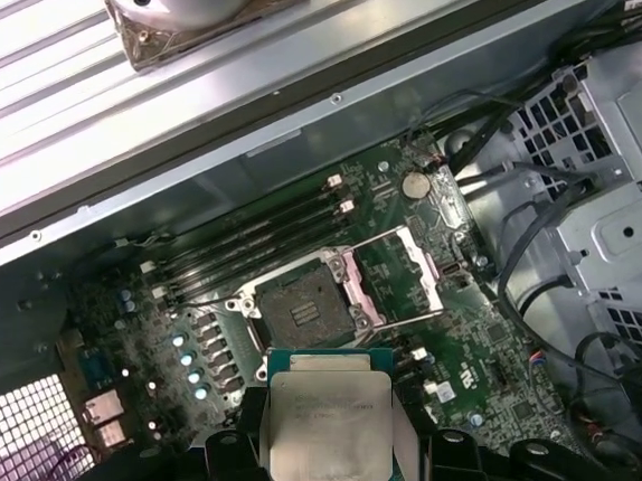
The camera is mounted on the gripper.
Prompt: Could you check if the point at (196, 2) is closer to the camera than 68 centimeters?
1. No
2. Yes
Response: 2.

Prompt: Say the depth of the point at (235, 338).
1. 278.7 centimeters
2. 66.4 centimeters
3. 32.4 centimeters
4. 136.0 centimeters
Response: 3.

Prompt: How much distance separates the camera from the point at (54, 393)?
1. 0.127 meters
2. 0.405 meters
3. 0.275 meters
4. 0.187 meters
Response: 3.

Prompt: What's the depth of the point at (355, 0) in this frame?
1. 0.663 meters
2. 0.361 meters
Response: 2.

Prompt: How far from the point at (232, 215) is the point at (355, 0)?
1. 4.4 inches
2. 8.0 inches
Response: 2.

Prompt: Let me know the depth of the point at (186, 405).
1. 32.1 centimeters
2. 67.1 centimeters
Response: 1.

